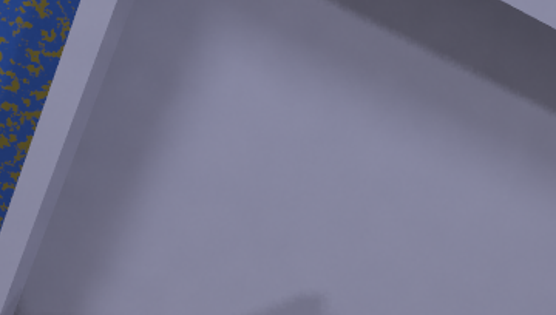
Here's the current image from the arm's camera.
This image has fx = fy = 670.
Q1. For the tray at x=411, y=224 and the surface at x=136, y=2, whose distance to the camera is larger?
A1. The tray at x=411, y=224

Q2. Give me the depth of the surface at x=335, y=76.
A2. 6.2 in

Q3. Given 17 in, is the surface at x=346, y=215 nearer the camera than that?
A3. Yes

